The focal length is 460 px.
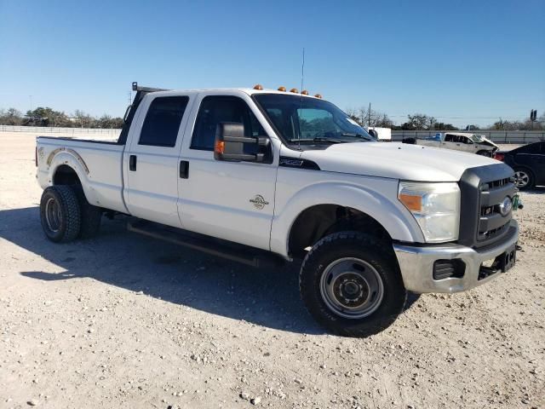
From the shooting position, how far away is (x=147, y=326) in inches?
150

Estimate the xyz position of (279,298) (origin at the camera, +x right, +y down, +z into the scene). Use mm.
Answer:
(71, 929, 4500)

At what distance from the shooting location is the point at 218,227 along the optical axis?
441 centimetres

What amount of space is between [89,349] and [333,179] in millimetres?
2248

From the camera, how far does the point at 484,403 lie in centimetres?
285

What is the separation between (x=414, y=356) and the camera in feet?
11.2

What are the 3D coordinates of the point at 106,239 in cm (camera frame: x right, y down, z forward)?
(-236, 49, 649)

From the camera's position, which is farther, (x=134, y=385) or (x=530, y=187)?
(x=530, y=187)

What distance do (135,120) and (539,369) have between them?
458 cm

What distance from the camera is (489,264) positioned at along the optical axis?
5.05m

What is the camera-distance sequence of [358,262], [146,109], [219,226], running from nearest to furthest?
[358,262] → [219,226] → [146,109]

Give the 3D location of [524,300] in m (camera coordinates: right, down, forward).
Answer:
(2.49, 0.95, 4.52)

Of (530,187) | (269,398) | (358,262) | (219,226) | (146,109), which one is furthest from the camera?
(530,187)

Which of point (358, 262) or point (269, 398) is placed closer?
point (269, 398)

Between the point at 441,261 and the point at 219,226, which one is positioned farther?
the point at 219,226

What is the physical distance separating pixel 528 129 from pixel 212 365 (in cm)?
6634

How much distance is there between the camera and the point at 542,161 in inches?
475

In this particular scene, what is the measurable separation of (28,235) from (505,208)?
6.09 meters

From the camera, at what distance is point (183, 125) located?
186 inches

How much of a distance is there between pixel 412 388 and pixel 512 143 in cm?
5074

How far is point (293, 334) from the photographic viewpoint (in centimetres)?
375

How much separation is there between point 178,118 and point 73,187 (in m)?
2.32

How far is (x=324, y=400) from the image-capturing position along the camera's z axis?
9.34ft
